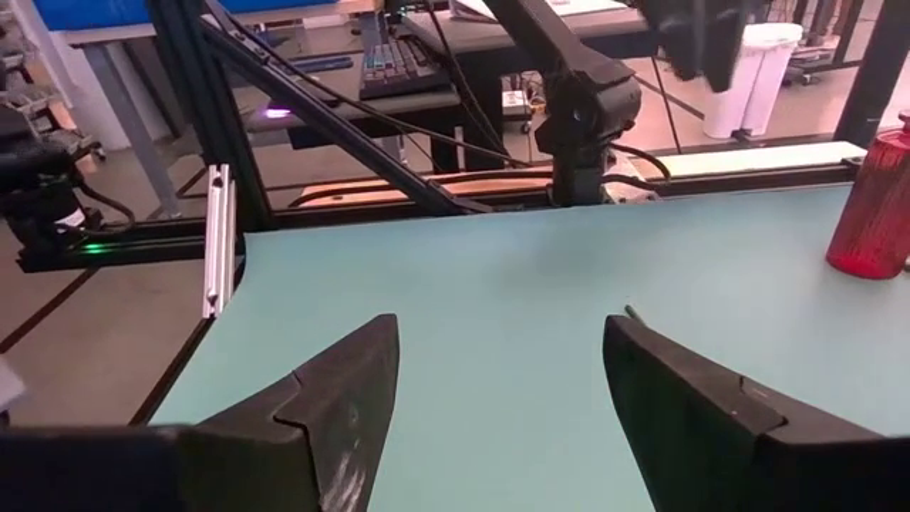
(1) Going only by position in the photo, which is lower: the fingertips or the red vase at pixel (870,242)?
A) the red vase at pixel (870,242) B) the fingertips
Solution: B)
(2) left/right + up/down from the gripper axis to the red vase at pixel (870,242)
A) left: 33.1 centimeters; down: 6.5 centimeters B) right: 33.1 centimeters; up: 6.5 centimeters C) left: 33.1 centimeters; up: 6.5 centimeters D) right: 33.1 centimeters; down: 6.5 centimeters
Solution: D)
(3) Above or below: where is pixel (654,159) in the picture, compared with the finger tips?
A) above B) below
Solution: A)
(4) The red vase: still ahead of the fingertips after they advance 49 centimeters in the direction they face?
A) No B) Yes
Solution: A)
